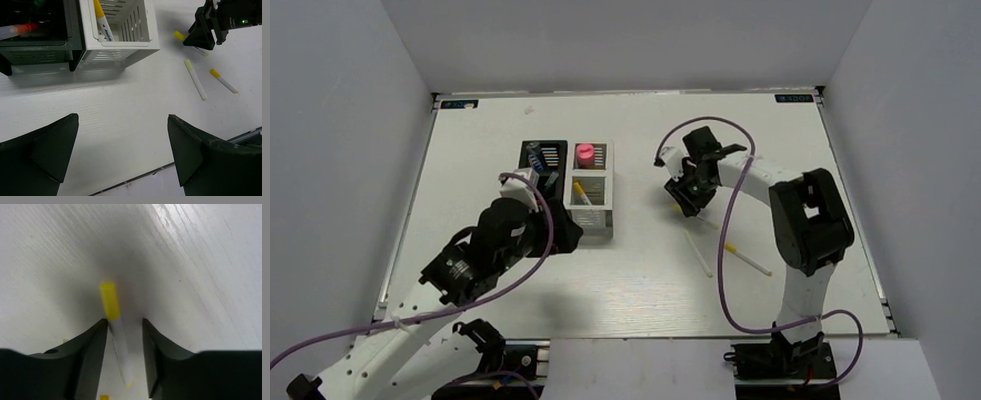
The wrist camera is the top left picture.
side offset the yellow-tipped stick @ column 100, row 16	Left: 3.6 centimetres
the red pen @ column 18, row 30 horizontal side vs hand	Left
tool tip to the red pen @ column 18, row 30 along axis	8.9 centimetres
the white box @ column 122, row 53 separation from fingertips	14.7 centimetres
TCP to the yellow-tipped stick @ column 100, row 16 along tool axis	16.0 centimetres
